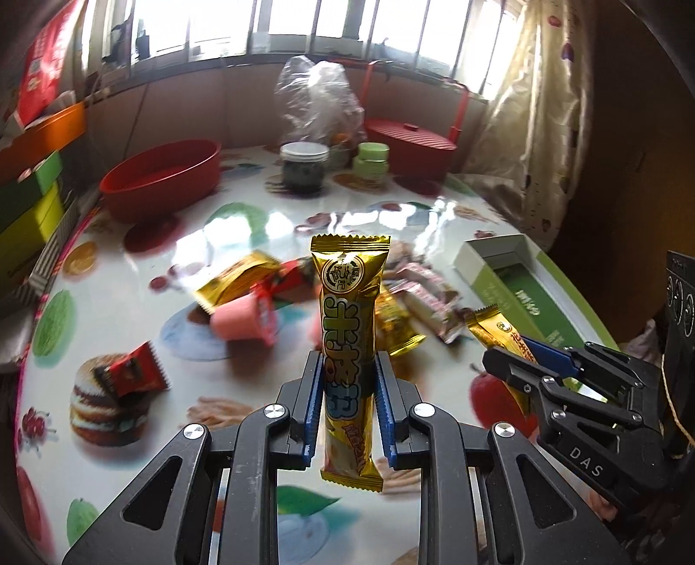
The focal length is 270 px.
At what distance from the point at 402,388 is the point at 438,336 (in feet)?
0.50

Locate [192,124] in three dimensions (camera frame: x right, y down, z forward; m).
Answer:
(-0.338, -0.371, 0.431)

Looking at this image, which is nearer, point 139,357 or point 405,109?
point 139,357

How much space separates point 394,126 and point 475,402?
1.765 feet

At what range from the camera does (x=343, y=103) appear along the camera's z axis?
40.1cm

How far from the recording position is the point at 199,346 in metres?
0.19

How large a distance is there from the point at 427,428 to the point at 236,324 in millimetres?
150

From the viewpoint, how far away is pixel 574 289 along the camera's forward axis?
0.26m

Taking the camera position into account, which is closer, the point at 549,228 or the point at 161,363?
the point at 161,363

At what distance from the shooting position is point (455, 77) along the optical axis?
551mm

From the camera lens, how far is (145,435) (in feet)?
0.43

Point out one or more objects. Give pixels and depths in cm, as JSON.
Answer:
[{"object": "red wrapper", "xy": [135, 370], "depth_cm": 14.2}, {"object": "red lidded basket", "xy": [411, 144], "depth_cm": 43.2}, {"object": "green jar", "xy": [372, 159], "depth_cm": 39.6}, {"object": "long gold snack bar", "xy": [350, 322], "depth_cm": 10.7}, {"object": "dark jar", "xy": [304, 167], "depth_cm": 35.6}, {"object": "plastic bag", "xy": [317, 100], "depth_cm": 36.8}]

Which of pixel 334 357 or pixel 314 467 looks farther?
pixel 314 467

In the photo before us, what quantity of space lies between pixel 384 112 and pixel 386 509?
738 mm

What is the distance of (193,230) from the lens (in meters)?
0.28

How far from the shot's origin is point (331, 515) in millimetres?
125

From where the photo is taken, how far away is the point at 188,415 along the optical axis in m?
0.15

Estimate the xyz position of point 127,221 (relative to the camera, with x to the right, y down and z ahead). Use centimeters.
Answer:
(-31.3, -10.1, 27.8)
